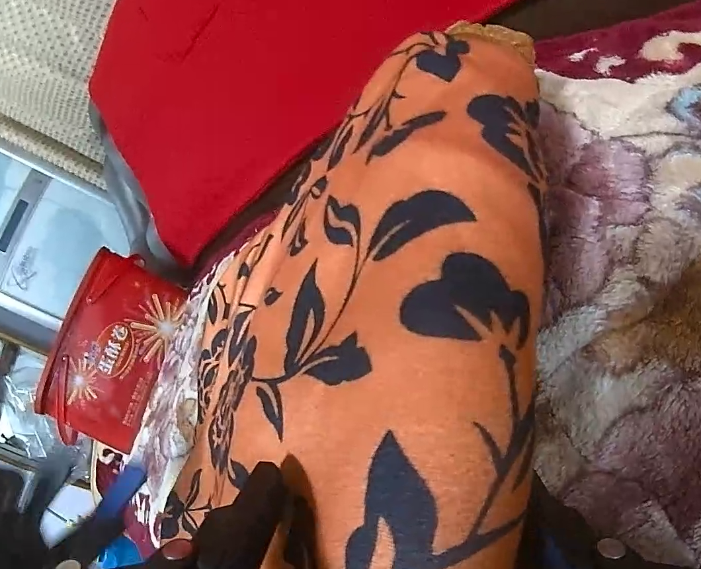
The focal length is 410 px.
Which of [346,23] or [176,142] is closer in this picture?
[346,23]

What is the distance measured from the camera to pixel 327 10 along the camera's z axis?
1.117ft

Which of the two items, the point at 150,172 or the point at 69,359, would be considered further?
the point at 150,172

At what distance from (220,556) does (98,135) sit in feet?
3.277

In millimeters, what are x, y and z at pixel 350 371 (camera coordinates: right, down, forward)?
(0, 21, 94)

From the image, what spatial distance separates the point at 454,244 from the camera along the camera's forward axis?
0.315ft

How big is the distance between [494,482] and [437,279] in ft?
0.153

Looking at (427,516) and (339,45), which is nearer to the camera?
(427,516)

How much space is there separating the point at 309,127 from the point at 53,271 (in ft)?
3.608

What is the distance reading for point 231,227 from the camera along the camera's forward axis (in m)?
0.603

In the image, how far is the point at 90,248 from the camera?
1127mm

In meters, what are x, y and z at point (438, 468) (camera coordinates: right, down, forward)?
(0.017, 0.036, 0.072)

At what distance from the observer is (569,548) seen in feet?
0.193

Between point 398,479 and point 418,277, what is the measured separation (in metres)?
0.046

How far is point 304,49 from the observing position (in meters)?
0.380

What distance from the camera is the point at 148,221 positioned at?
0.845m

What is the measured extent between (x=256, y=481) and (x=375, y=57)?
1.215 feet

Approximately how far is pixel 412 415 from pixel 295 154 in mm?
432

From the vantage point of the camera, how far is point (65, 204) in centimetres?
107.6

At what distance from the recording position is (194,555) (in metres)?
0.062

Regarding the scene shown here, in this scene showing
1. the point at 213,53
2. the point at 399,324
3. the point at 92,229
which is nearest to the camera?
the point at 399,324

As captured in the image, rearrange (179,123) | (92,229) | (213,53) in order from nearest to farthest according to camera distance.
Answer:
(213,53) < (179,123) < (92,229)

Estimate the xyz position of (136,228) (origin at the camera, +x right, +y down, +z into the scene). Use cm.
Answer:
(-54.9, -16.4, 94.1)
